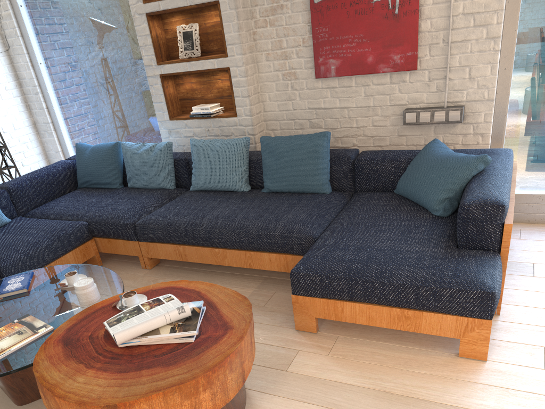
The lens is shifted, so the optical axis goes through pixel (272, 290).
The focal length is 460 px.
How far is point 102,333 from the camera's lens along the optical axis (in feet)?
6.68

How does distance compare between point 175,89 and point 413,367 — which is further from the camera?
point 175,89

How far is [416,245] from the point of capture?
95.7 inches

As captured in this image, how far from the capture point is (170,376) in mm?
1720

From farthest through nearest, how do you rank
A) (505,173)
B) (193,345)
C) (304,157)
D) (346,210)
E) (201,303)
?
(304,157) → (346,210) → (505,173) → (201,303) → (193,345)

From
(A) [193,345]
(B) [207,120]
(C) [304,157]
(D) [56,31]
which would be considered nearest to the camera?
(A) [193,345]

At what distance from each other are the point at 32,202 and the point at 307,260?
2.77 metres

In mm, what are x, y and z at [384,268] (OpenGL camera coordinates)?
(553, 111, -2303)

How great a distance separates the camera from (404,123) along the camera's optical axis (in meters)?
3.35

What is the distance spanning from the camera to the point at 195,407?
68.6 inches

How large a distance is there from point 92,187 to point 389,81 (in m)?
2.70

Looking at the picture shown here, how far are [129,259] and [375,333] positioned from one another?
222 cm

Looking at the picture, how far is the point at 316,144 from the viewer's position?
10.5ft

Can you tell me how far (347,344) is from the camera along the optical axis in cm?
247

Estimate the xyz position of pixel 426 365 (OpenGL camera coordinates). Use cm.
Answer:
(75, -36, -225)

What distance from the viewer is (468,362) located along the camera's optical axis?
223 cm

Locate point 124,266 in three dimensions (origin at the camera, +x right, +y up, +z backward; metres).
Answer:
(-1.18, 0.20, -3.71)

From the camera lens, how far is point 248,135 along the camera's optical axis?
382 cm

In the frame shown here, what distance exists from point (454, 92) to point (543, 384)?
6.92ft

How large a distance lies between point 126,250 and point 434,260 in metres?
2.32

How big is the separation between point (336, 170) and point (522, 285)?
1.45 meters

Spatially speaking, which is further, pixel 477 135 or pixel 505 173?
pixel 477 135

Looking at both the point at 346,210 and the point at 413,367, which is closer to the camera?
the point at 413,367
